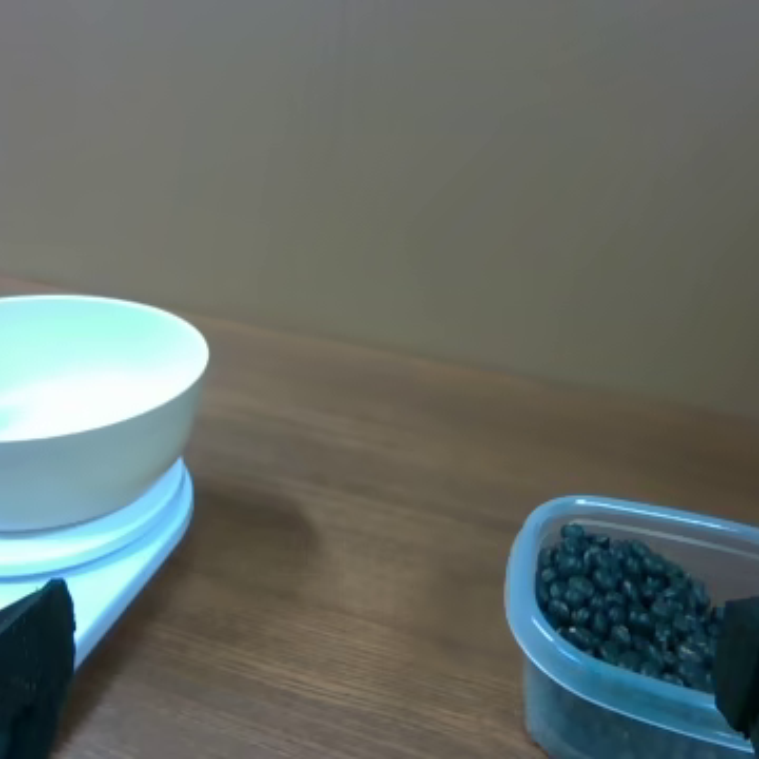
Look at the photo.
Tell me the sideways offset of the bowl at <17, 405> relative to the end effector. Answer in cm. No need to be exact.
That's 23 cm to the left.
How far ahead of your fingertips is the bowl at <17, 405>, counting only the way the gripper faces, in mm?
Around 280 mm forward.
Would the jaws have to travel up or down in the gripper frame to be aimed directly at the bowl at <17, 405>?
Move down.
